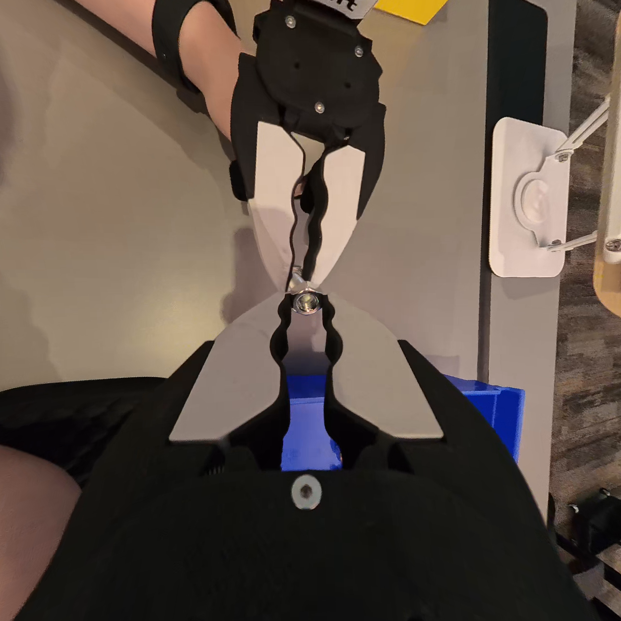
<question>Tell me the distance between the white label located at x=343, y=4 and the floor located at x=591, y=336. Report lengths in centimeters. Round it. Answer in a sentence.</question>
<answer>The distance separating the white label located at x=343, y=4 and the floor located at x=591, y=336 is roughly 236 centimeters.</answer>
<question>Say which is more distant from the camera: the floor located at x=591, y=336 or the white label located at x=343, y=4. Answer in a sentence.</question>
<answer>Of the floor located at x=591, y=336 and the white label located at x=343, y=4, the more remote from the camera is the floor.</answer>
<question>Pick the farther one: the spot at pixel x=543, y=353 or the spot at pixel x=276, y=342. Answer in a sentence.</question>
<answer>As for the spot at pixel x=543, y=353 and the spot at pixel x=276, y=342, the farther away is the spot at pixel x=543, y=353.</answer>
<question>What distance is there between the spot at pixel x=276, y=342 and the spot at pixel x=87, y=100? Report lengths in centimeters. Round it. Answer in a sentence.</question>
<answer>The actual distance between the spot at pixel x=276, y=342 and the spot at pixel x=87, y=100 is close to 29 centimeters.</answer>
